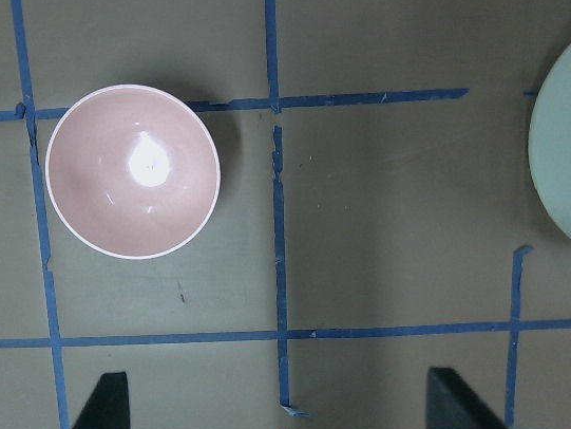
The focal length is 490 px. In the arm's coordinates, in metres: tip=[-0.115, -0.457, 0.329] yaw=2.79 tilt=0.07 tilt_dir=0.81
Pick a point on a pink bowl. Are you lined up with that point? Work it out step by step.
Pink bowl: pixel (133, 161)
Going straight down, the gripper lands at: (257, 209)
Gap right in the picture: about -0.120 m
Gap up in the picture: about 0.050 m
Picture right, in the arm's axes = (cos(yaw), sin(yaw)) = (cos(2.79), sin(2.79)) = (-0.939, 0.344)
Picture up, in the arm's axes = (-sin(yaw), cos(yaw)) = (-0.344, -0.939)
Move = gap right * picture right + gap up * picture up = -0.120 * (-0.939, 0.344) + 0.050 * (-0.344, -0.939) = (0.095, -0.088) m
Target = tip + move = (-0.115, -0.457) + (0.095, -0.088) = (-0.020, -0.545) m
Distance to move = sqrt(0.095^2 + (-0.088)^2) = 0.129 m
Lined up (within 0.02 m)? 0.129 >= 0.02, so no
